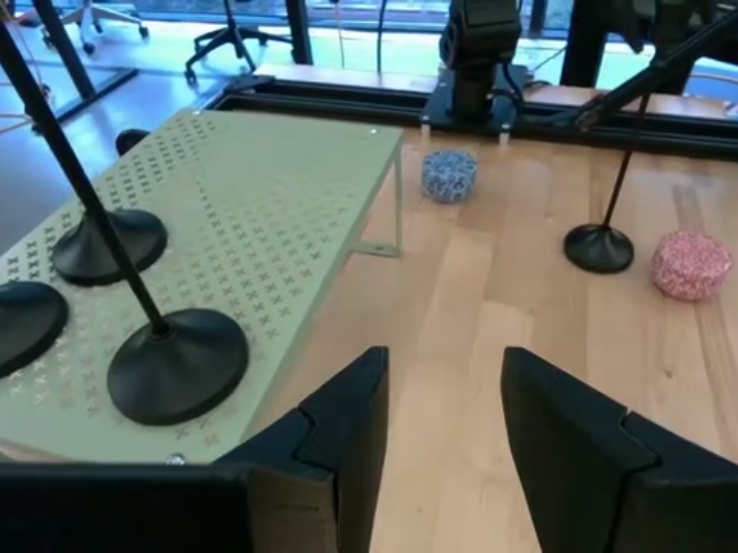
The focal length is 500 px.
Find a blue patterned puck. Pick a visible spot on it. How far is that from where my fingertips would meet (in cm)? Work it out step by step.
Where the fingertips would meet: at (444, 368), depth ≈ 11.0 cm
Blue patterned puck: at (449, 163), depth ≈ 56.8 cm
Forward = object depth − fingertip depth = 56.8 − 11.0 = 45.8 cm
Right of the fingertips ≈ 4.9 cm
Down from the fingertips ≈ -15.3 cm
Total distance = √(forward² + right² + down²) = √(45.8² + 4.9² + (-15.3)²) = 48.5 cm
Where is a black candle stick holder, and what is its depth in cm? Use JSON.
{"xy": [176, 370], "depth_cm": 23.6}
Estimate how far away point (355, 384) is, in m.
0.084
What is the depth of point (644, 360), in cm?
41.9
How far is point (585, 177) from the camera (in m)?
0.613
